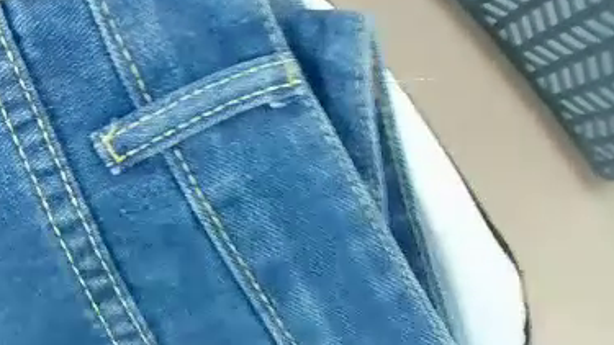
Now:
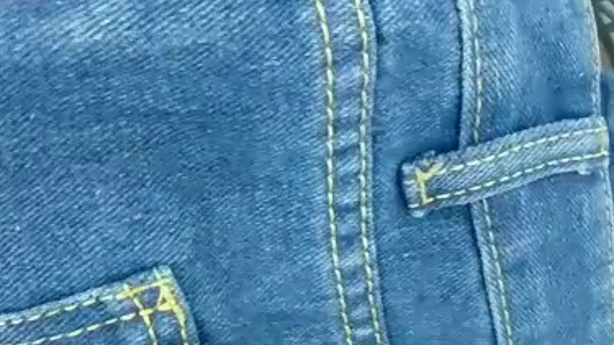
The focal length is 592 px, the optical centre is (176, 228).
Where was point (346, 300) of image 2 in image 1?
[71, 252]
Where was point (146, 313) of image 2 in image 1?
out of view
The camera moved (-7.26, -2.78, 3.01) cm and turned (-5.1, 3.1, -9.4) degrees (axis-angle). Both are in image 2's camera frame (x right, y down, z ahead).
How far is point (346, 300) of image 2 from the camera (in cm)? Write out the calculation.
Same point in image 1: (71, 252)
Lens distortion: small
With the camera's turn undone = (71, 252) rotated by (5.1, -3.1, 9.4) degrees = (39, 179)
Parallax in x = 39 − 346 = -307 px
Pixels from centre = 39 − 176 = -137 px
Depth = (focal length × move right − pixels from centre × move ahead) / parallax = (592 × (-7.26) − (-137) × 3.01) / (-307) = (-4297.92 − (-412.37)) / (-307) = -3885.55 / (-307) = 12.7 cm
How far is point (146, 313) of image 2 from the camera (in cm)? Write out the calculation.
Same point in image 1: out of view, so can't triangulate
Depth by eye ≈ 10.8 cm
